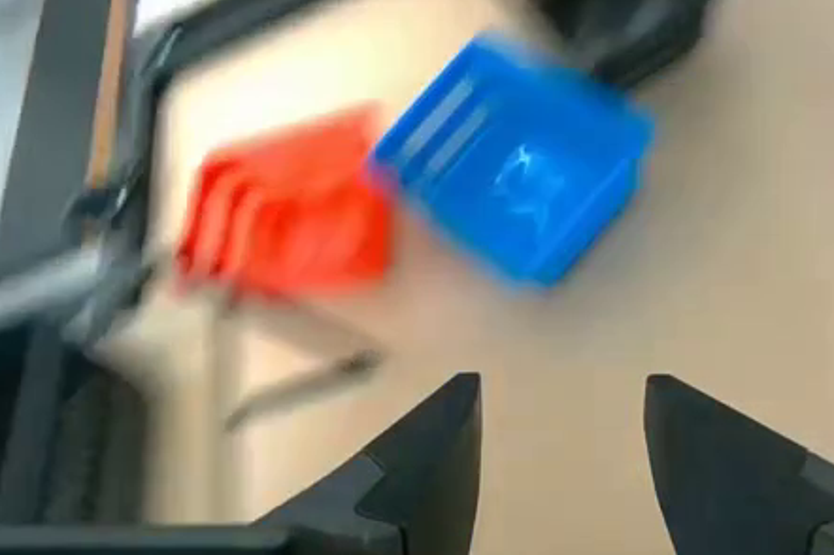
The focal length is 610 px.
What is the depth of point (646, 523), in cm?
32.1
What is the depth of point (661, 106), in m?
0.405
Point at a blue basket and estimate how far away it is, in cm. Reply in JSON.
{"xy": [514, 146], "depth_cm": 43.2}
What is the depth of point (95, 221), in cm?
55.3
